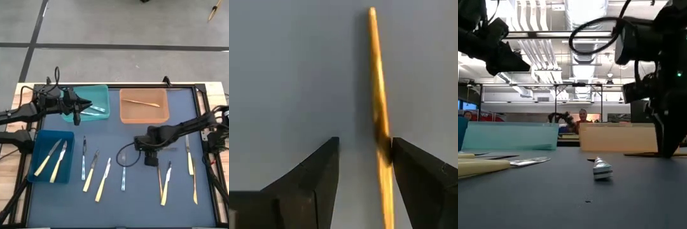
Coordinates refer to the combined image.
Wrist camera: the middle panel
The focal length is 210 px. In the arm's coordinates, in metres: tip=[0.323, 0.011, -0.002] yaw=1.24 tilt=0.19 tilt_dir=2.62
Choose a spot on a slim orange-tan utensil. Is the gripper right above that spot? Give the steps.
Slim orange-tan utensil: pixel (378, 95)
Going straight down, the gripper lands at: (369, 144)
Error right in the image ≈ 0.003 m
Error up in the image ≈ 0.028 m
Image right, in the arm's axes = (cos(yaw), sin(yaw)) = (cos(1.24), sin(1.24)) = (0.325, 0.946)
Image up, in the arm's axes = (-sin(yaw), cos(yaw)) = (-0.946, 0.325)
Move = error right * image right + error up * image up = 0.003 * (0.325, 0.946) + 0.028 * (-0.946, 0.325) = (-0.026, 0.012) m
New position = tip + move = (0.323, 0.011) + (-0.026, 0.012) = (0.297, 0.023) m
Length of the move = sqrt((-0.026)^2 + 0.012^2) = 0.029 m
Lined up (within 0.02 m)? 0.029 >= 0.02, so no
